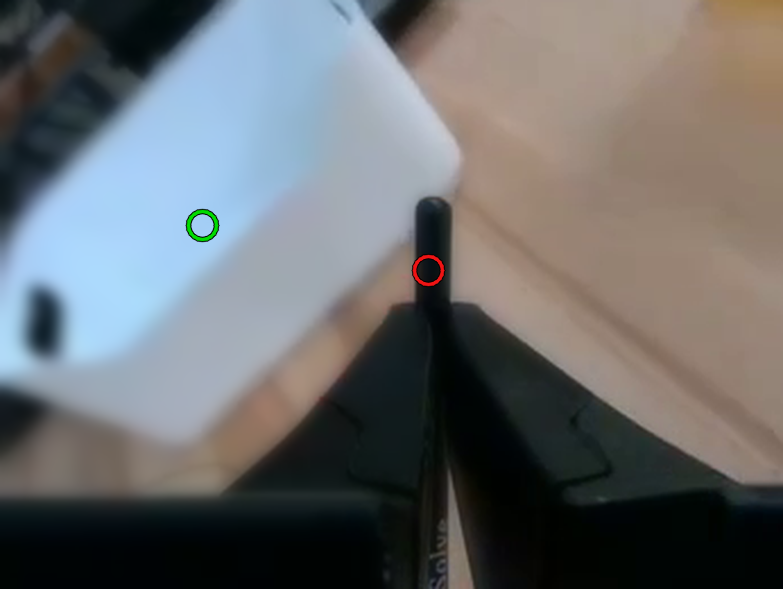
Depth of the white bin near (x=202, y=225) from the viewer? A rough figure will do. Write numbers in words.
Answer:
thirty-nine centimetres
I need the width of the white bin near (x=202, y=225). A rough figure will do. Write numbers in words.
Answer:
eighteen centimetres
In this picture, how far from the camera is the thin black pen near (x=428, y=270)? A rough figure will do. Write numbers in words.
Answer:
eleven centimetres
